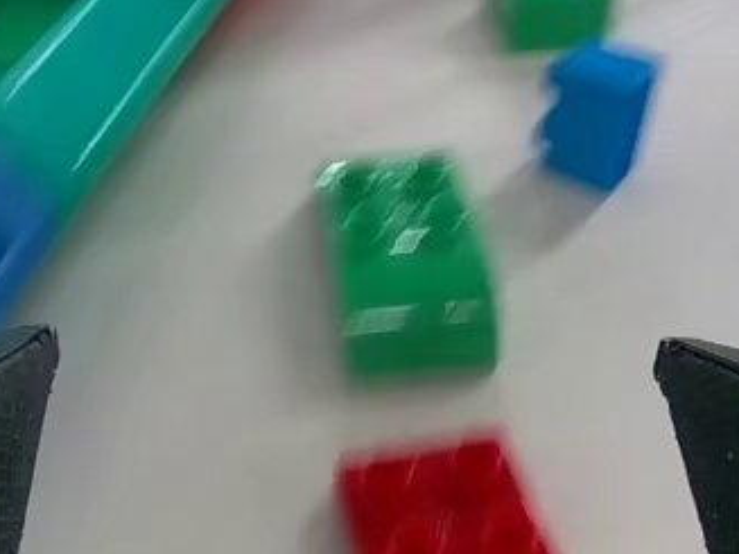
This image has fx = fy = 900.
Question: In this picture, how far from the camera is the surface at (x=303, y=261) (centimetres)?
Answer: 22.0 cm.

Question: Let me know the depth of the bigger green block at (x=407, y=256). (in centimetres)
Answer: 19.3 cm.

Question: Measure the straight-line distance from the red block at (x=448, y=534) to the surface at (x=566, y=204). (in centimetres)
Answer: 11.0 cm.

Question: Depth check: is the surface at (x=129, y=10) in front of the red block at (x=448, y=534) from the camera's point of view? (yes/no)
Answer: No.

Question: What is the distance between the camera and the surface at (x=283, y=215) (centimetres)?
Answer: 23.2 cm.

